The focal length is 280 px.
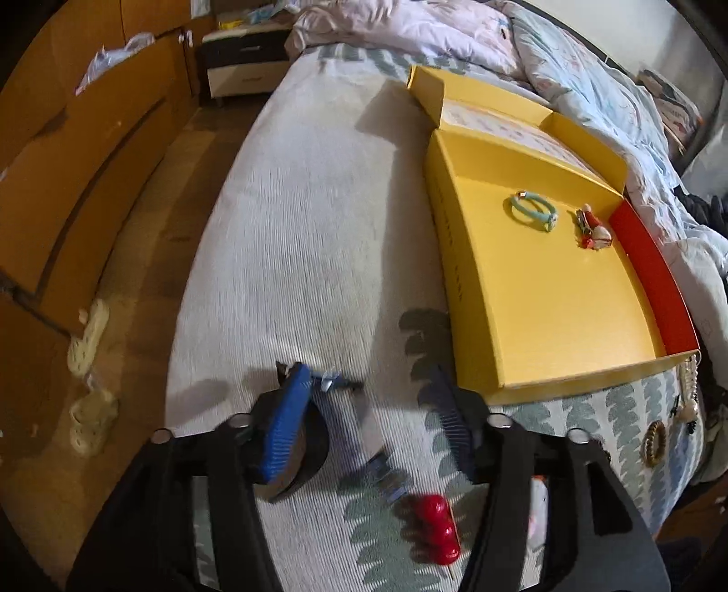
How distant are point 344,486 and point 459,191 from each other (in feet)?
0.69

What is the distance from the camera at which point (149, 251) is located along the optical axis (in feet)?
2.17

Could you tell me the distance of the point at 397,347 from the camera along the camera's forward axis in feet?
0.58

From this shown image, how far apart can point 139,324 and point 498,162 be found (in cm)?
84.3

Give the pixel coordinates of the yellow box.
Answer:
(546,296)

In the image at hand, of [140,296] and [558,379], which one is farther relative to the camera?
[140,296]

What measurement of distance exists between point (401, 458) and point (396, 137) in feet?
1.03

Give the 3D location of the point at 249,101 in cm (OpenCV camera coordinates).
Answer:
(-59.8, -100.0, 110.0)

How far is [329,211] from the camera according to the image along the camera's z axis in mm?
227

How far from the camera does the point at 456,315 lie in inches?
7.00

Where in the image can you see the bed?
(296, 228)

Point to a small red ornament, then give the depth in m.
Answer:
[593,224], 0.255 m

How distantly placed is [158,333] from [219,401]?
59.1cm

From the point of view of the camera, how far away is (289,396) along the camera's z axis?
8.8cm

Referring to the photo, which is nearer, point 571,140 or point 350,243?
point 350,243

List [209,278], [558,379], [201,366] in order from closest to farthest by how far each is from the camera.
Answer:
[558,379] < [201,366] < [209,278]

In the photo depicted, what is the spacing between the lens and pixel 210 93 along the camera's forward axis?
98.4 cm

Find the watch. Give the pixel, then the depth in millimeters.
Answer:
(300,451), 145 millimeters

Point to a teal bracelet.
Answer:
(533, 211)

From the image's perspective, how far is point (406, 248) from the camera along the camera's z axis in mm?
214

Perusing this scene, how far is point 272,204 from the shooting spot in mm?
234

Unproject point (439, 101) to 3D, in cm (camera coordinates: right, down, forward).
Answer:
(7.8, -20.5, 23.7)
